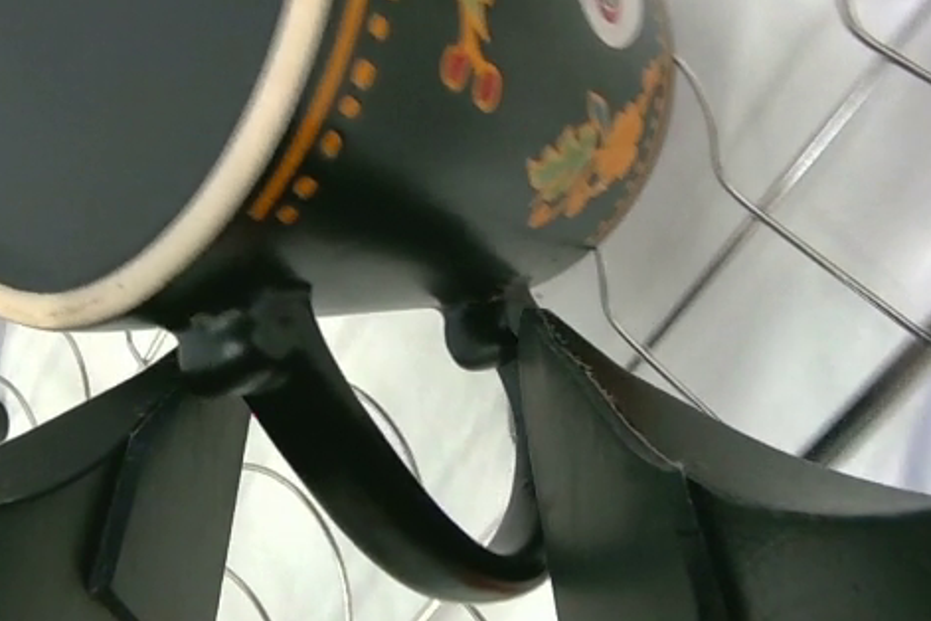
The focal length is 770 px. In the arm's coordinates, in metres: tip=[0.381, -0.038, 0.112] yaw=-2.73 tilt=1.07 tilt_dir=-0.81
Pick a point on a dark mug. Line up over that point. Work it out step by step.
Dark mug: at (261, 42)
Spot straight below the gripper: (384, 330)
Error right in the picture ≈ 0.027 m, after correcting for the viewing angle (in raw pixels, the point is left of the landing spot)
Error up in the picture ≈ 0.032 m
Picture right, in the arm's axes = (cos(yaw), sin(yaw)) = (cos(-2.73), sin(-2.73)) = (-0.916, -0.400)
Picture up, in the arm's axes = (-sin(yaw), cos(yaw)) = (0.400, -0.916)
Move = error right × picture right + error up × picture up = 0.027 × (-0.916, -0.400) + 0.032 × (0.400, -0.916) = (-0.012, -0.040) m
New position = tip + move = (0.381, -0.038) + (-0.012, -0.040) = (0.369, -0.078) m
Length of the move = √((-0.012)² + (-0.040)²) = 0.042 m
Lined up before the move (within 0.02 m)? 0.042 ≥ 0.02, so no
